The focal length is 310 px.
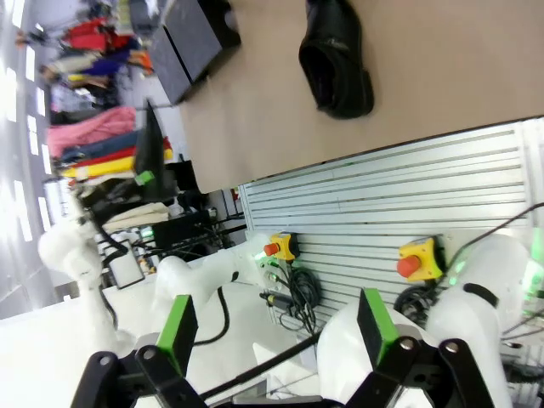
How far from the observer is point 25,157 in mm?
3669

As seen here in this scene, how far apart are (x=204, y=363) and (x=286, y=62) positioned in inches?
46.07

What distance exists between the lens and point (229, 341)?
1240mm

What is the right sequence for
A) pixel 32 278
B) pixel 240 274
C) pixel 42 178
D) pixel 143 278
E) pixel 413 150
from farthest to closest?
pixel 42 178, pixel 32 278, pixel 143 278, pixel 240 274, pixel 413 150

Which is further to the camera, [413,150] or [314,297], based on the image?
[314,297]

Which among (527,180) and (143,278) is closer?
(527,180)

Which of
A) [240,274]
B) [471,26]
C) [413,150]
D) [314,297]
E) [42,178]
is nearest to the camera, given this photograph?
[471,26]

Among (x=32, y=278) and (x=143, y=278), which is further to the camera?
(x=32, y=278)

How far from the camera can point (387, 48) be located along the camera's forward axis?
428 mm

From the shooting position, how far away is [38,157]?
3.857 meters

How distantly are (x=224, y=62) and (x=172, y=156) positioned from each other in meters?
1.486

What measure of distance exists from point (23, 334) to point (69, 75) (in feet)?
14.517

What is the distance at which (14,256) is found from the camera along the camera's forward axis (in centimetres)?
327.2

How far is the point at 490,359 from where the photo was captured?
9.32 inches

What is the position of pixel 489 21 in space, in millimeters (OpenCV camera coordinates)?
(287, -250, 281)

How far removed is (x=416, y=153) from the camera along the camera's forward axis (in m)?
0.580

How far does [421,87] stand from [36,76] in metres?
5.439

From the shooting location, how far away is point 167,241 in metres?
3.219

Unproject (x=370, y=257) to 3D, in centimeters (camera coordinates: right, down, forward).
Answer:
(24.8, 12.4, 75.9)

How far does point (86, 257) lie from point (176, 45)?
671mm

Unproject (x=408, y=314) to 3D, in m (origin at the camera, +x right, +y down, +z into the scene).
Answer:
(0.320, 0.247, 0.656)

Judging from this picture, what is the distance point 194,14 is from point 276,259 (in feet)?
2.666

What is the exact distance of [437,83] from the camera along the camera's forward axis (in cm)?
38.1
